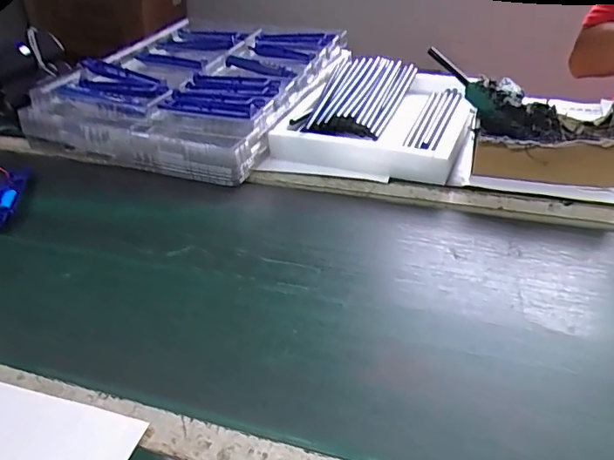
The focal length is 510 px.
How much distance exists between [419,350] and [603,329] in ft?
0.633

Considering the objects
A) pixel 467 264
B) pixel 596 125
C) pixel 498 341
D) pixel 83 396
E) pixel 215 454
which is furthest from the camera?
pixel 596 125

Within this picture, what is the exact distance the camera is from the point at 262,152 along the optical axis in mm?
847

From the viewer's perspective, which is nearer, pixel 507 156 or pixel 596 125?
pixel 507 156

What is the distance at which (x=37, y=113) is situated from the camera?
36.98 inches

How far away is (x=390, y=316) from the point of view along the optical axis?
0.540 m

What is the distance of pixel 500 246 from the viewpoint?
0.640m

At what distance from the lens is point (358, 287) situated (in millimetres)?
583

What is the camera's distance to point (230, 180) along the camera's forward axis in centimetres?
78.2

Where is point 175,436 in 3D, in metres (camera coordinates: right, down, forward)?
(-0.109, 0.171, 0.423)

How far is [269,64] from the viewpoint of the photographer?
3.504 feet

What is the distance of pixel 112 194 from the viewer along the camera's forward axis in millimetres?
839

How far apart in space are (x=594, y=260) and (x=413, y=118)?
0.414 meters

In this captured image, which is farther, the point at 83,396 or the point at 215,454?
the point at 83,396

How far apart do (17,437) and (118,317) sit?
60.6 centimetres

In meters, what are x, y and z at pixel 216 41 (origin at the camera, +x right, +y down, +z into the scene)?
(-0.221, -0.461, 1.245)

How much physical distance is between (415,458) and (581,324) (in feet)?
0.794

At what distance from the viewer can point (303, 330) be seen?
0.525m

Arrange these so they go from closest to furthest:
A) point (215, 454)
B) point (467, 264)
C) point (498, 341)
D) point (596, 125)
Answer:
point (215, 454)
point (498, 341)
point (467, 264)
point (596, 125)

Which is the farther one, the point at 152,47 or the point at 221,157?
the point at 152,47

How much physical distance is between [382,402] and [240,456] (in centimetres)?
12.9

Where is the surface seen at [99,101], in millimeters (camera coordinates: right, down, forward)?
(-348, -216, 857)

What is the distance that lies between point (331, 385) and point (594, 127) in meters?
0.657
